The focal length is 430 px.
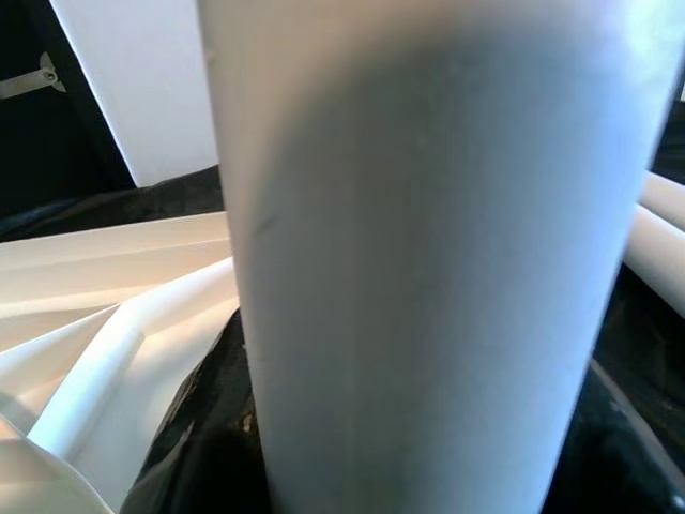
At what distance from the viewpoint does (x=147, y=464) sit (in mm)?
57

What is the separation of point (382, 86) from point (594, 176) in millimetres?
27

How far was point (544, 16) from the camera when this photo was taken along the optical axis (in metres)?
0.04

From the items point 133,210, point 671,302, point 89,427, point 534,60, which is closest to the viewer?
point 534,60

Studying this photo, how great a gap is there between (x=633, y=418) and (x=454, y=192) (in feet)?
0.14

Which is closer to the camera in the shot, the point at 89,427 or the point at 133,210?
the point at 89,427

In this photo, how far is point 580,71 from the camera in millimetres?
45

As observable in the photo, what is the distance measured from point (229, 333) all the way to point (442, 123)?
50 mm

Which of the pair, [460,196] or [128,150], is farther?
[128,150]

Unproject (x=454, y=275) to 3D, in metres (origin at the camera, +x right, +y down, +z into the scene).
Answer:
(0.013, 0.003, 0.051)

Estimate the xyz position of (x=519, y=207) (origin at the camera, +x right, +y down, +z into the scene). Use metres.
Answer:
(0.020, -0.005, 0.048)

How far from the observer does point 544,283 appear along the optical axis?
0.05m

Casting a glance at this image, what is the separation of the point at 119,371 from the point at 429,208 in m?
0.36

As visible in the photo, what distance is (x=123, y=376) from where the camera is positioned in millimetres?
348

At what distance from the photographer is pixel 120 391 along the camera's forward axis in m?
0.34

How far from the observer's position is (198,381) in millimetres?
66

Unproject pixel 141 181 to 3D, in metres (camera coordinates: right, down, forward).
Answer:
(-0.326, -0.114, 0.709)

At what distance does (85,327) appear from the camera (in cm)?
36.0

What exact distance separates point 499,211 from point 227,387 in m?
0.04

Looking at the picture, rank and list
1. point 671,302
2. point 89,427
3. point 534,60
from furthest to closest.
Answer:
point 89,427 → point 671,302 → point 534,60

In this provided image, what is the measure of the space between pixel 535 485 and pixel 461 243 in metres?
0.04

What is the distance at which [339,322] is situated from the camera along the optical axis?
54mm

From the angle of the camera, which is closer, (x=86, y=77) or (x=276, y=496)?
(x=276, y=496)
